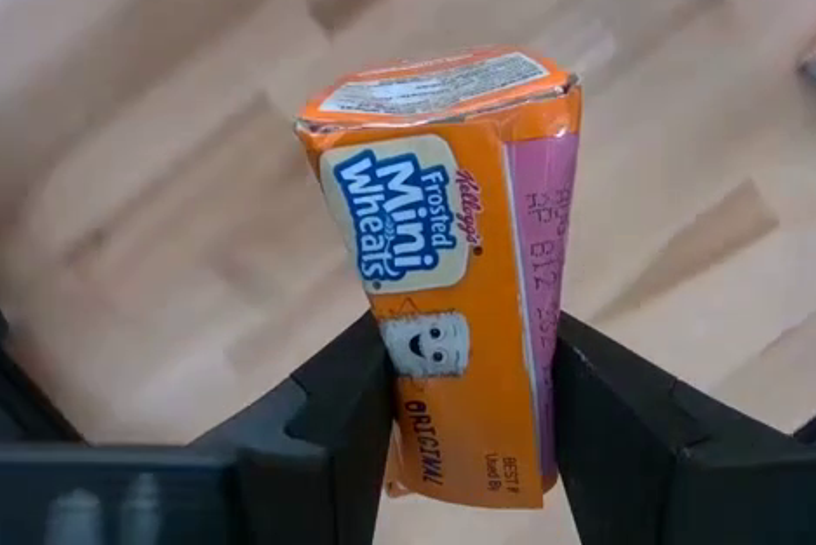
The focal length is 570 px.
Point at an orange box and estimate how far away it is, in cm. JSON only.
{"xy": [439, 136], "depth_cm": 7.2}
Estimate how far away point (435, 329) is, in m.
0.082
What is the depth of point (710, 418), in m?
0.064
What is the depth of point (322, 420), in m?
0.063
